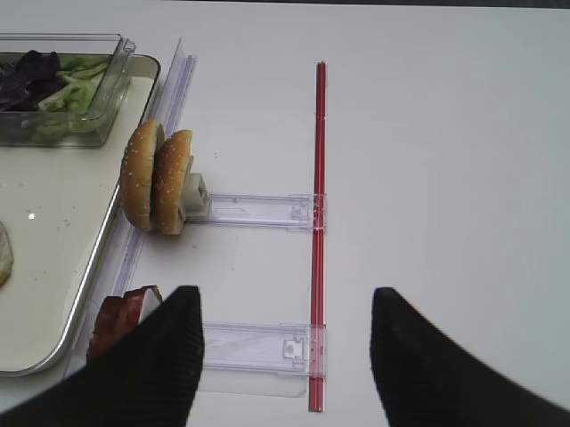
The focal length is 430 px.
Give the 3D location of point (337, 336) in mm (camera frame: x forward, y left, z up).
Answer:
(339, -39, -106)

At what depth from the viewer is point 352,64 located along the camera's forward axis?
1.773 feet

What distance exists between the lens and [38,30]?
58.6cm

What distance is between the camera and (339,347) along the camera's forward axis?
0.334 meters

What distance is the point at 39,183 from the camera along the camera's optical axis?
42.9 centimetres

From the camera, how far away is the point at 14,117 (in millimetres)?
431

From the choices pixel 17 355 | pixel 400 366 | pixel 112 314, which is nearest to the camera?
pixel 400 366

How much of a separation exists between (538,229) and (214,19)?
1.555 ft

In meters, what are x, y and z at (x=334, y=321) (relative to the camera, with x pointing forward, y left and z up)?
(0.346, -0.037, -0.097)

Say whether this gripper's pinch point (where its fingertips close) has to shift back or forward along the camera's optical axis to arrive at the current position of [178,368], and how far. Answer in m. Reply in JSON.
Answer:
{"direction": "back", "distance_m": 0.022}

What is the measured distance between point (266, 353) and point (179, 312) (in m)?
0.250

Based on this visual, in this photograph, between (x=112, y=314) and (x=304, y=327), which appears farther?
(x=304, y=327)

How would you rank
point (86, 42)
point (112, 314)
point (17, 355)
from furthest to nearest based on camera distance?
1. point (86, 42)
2. point (17, 355)
3. point (112, 314)

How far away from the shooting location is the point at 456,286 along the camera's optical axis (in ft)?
1.191

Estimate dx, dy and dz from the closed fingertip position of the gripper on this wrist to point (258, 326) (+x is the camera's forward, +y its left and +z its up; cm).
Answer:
(22.5, 2.3, -6.7)

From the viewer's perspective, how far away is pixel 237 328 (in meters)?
0.343

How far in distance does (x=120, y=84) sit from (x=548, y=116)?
0.472 m

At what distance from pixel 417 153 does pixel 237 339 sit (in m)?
0.259

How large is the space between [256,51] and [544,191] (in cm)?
36.6

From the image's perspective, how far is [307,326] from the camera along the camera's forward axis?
344 mm

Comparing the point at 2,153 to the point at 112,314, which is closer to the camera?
the point at 112,314

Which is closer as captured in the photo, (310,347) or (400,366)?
(400,366)

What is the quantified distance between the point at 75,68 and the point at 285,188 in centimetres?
28.3

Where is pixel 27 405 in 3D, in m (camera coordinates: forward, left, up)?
(0.066, 0.039, -0.031)

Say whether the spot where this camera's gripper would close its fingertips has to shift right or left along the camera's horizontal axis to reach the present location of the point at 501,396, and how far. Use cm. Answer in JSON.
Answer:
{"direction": "right", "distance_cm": 3.4}

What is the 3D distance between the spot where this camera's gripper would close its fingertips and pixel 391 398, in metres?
0.033

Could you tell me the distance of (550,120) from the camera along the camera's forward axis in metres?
0.478
